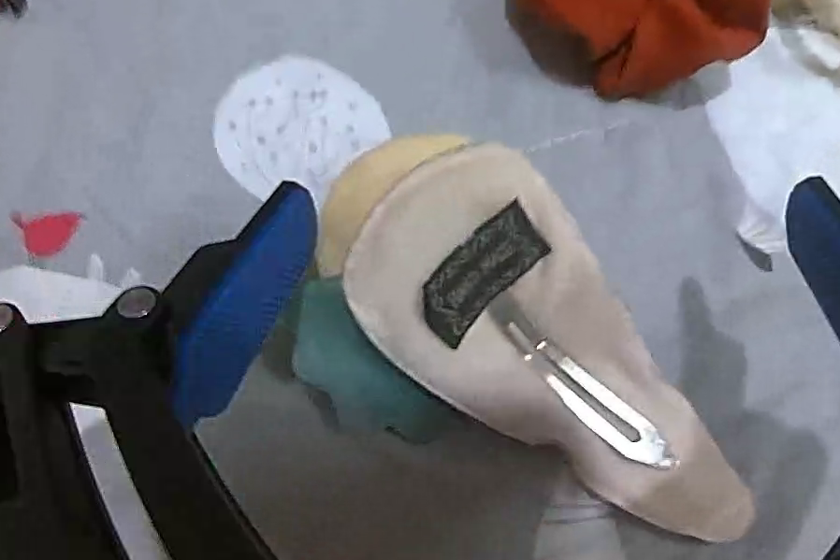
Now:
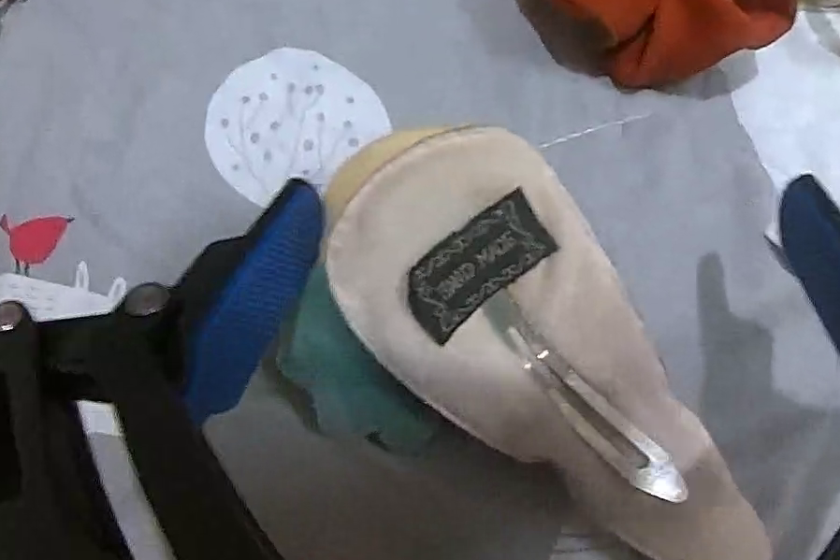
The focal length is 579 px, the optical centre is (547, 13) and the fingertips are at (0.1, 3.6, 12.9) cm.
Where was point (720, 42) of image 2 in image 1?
[695, 56]
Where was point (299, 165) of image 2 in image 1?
[304, 166]
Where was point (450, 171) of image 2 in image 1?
[455, 187]
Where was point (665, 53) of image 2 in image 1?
[643, 67]
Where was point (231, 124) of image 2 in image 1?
[239, 127]
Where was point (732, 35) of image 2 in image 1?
[707, 49]
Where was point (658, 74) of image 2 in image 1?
[637, 85]
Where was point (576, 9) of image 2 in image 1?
[562, 26]
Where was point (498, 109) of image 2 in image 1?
[492, 119]
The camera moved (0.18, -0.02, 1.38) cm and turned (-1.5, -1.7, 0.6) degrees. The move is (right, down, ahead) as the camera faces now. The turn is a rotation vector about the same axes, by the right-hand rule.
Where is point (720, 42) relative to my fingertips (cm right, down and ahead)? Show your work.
Same point in image 1: (695, 56)
Lens distortion: small
Corrected for the turn = (695, 56) rotated by (1.5, 1.7, -0.6) degrees = (714, 39)
Disparity in x = 714 - 720 = -6 px, too small to triangulate
Depth by eye ≈ 16.6 cm
Right of the camera = (x - centre x) × depth / focal length = (720 - 547) × 16.6 / 579 = 5.0 cm
Down from the camera = (y - centre y) × depth / focal length = (42 - 13) × 16.6 / 579 = 0.8 cm
From the fingertips = (right, down, depth) - fingertips = (5.0, 0.8, 16.6) - (0.1, 3.6, 12.9) = (4.9, -2.8, 3.7) cm
Would the fingertips close on that exact spot? no
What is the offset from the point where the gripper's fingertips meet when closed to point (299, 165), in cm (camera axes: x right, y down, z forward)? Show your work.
Same point in image 1: (304, 166)
Lens distortion: large, but it has little effect on this depth
Corrected for the turn = (304, 166) rotated by (1.5, 1.7, -0.6) degrees = (327, 151)
Disparity in x = 327 - 299 = 28 px
Pixels from centre = 327 - 547 = -220 px
Depth = (focal length × move right - pixels from centre × move ahead) / disparity = (579 × 0.18 - (-220) × 1.38) / 28 = (104.22 - (-303.6)) / 28 = 407.82 / 28 = 14.6 cm
Right of the camera ≈ -6.9 cm
Down from the camera ≈ 4.2 cm
From the fingertips = (right, down, depth) - fingertips = (-6.9, 4.2, 14.6) - (0.1, 3.6, 12.9) = (-7.0, 0.6, 1.7) cm
Would the fingertips close on that exact spot? no
